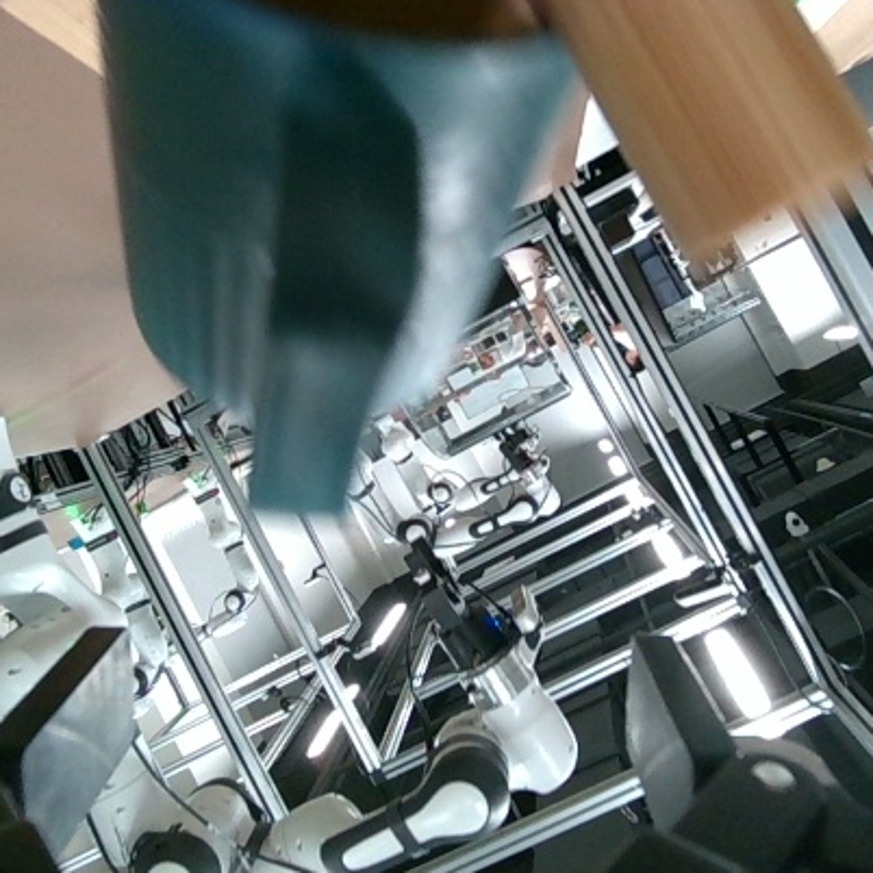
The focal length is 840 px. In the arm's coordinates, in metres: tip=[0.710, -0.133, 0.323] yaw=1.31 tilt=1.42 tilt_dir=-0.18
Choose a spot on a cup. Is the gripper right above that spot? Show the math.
Cup: pixel (324, 137)
Spot straight below the gripper: (288, 503)
Error right in the image: about 0.039 m
Error up in the image: about 0.060 m
Image right, in the arm's axes = (cos(yaw), sin(yaw)) = (cos(1.31), sin(1.31)) = (0.258, 0.966)
Image up, in the arm's axes = (-sin(yaw), cos(yaw)) = (-0.966, 0.258)
Move = error right * image right + error up * image up = 0.039 * (0.258, 0.966) + 0.060 * (-0.966, 0.258) = (-0.048, 0.053) m
Goal = tip + move = (0.710, -0.133) + (-0.048, 0.053) = (0.662, -0.080) m
Distance to move = sqrt((-0.048)^2 + 0.053^2) = 0.072 m
Lined up (within 0.02 m)? 0.072 >= 0.02, so no
